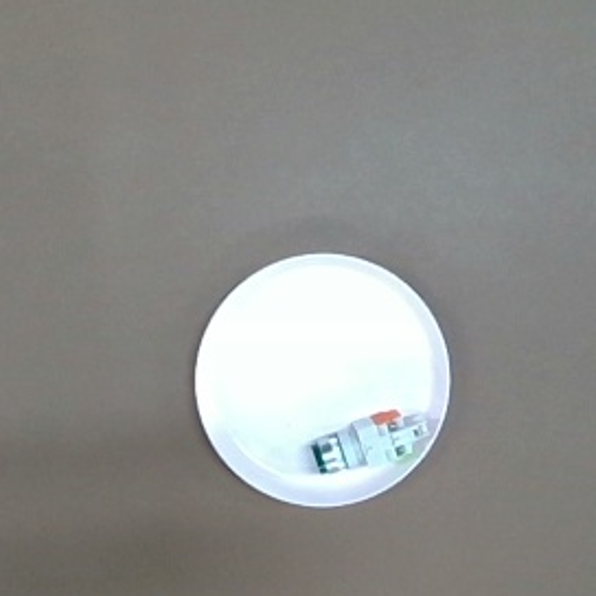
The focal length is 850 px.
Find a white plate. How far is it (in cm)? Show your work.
Pixel: (321, 345)
Edges: (196, 380), (448, 380)
Size in the image = 448 - 196 = 252 px
Actual size ~ 18.4 cm
Distance = focal length * actual size / size in the image = 850 * 18.4 / 252 = 62.1 cm
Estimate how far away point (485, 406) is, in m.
0.632
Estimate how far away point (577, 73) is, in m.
0.606
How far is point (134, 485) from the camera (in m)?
0.645
